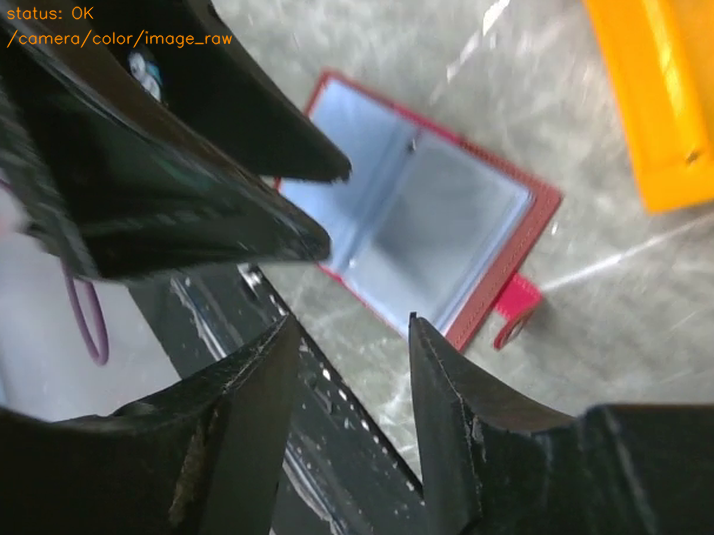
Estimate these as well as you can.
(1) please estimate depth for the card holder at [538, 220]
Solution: The depth is 21.1 cm.
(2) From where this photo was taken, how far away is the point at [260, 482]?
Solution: The point at [260, 482] sits about 10.0 cm away.
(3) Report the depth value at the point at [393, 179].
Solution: Roughly 24.8 cm.
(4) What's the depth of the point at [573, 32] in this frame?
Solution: Estimated at 20.2 cm.
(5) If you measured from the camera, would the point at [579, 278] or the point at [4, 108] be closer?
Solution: The point at [4, 108] is closer.
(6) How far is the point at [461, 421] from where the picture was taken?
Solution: I'd say 6.9 cm.
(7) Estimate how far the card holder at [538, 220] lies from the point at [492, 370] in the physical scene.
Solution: It's about 7.7 cm.
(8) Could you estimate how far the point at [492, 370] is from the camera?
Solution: I'd say 22.8 cm.
